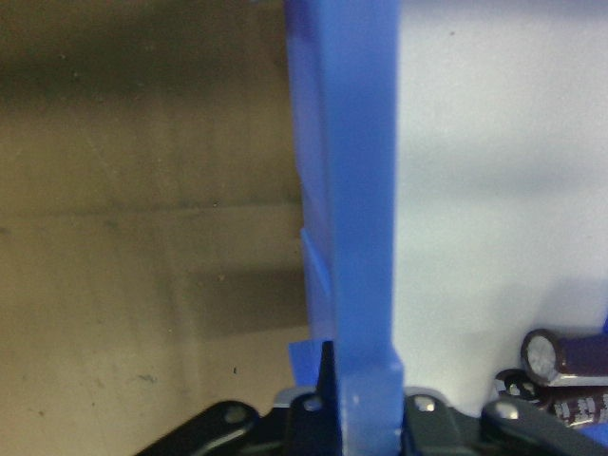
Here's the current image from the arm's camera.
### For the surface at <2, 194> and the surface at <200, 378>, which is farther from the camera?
The surface at <200, 378>

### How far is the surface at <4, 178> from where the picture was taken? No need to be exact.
About 0.22 m

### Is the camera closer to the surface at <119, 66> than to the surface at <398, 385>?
No

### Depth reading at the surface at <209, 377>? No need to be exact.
About 0.29 m

